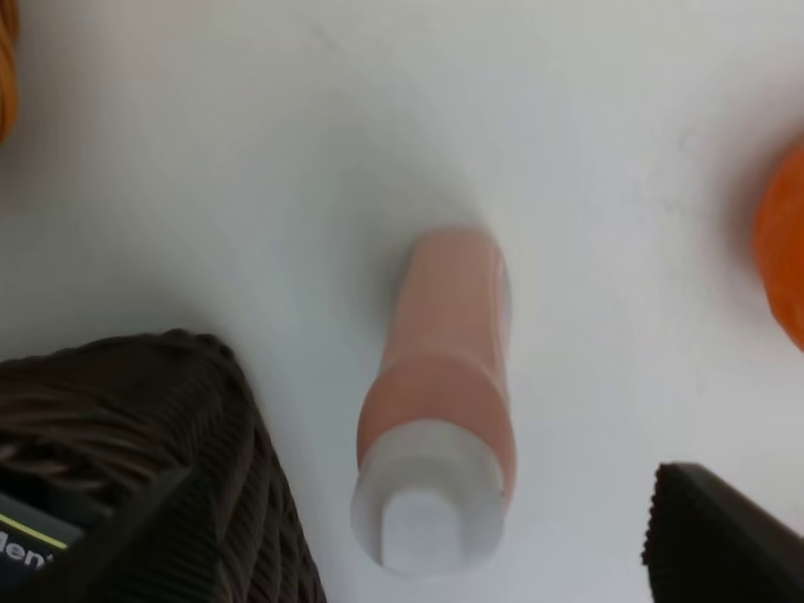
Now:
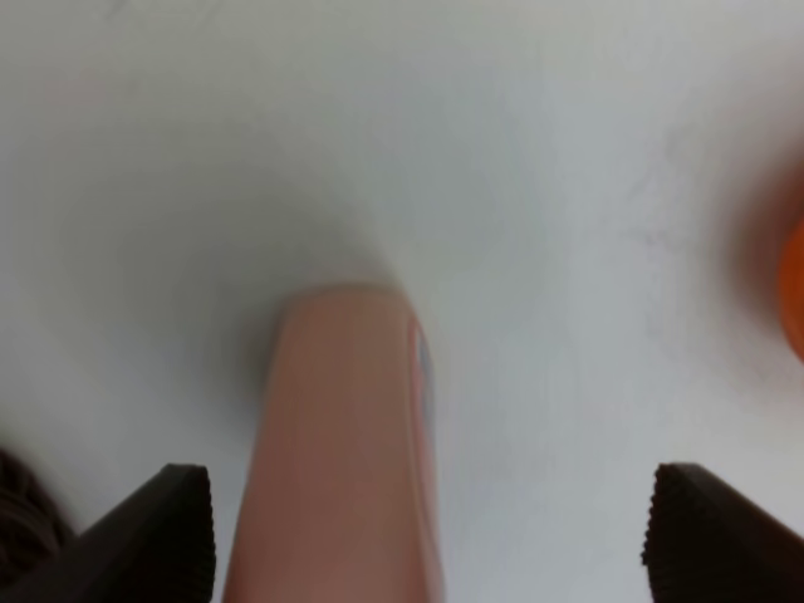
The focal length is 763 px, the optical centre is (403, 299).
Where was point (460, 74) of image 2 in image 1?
[543, 91]
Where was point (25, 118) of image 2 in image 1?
[274, 114]
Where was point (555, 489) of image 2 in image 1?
[603, 395]
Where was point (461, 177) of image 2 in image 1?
[541, 159]
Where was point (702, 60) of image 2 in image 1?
[704, 85]
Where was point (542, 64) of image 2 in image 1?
[596, 85]
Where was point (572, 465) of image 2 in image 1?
[615, 377]
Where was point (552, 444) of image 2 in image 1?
[600, 358]
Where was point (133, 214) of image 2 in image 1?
[330, 177]
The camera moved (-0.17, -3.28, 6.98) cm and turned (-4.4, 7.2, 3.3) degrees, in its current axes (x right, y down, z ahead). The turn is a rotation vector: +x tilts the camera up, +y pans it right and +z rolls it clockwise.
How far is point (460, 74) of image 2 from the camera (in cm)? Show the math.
Match in image 1: (543, 91)
Lens distortion: small
Corrected for the turn = (543, 91) rotated by (4.4, -7.2, -3.3) degrees = (434, 25)
Disparity in y = 25 - 74 = -49 px
Pixels from centre = 25 - 299 = -274 px
Depth = (focal length * move down - pixels from centre * move ahead) / disparity = (763 * (-3.28) - (-274) * 6.98) / (-49) = (-2502.64 - (-1912.52)) / (-49) = -590.12 / (-49) = 12.0 cm
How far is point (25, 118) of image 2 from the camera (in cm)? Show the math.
Match in image 1: (274, 114)
Lens distortion: small
Corrected for the turn = (274, 114) rotated by (4.4, -7.2, -3.3) degrees = (156, 55)
Disparity in x = 156 - 25 = 131 px
Pixels from centre = 156 - 403 = -247 px
Depth = (focal length * move right - pixels from centre * move ahead) / disparity = (763 * (-0.17) - (-247) * 6.98) / 131 = (-129.71 - (-1724.06)) / 131 = 1594.35 / 131 = 12.2 cm
